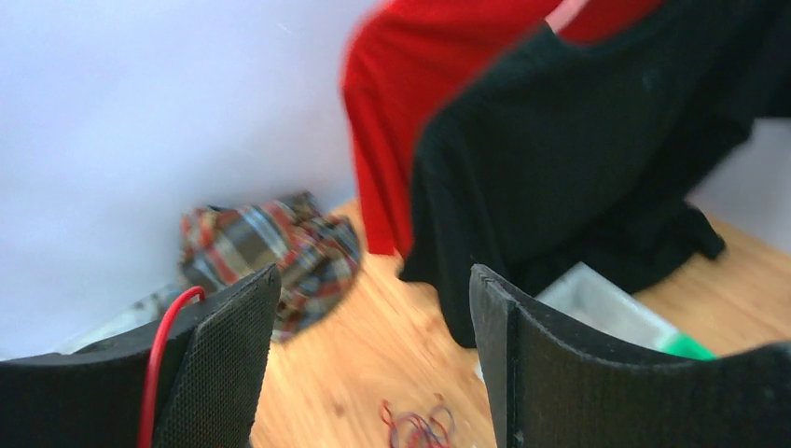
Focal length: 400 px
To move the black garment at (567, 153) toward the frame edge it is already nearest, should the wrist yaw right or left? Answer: left
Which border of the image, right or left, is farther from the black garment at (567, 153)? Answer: left
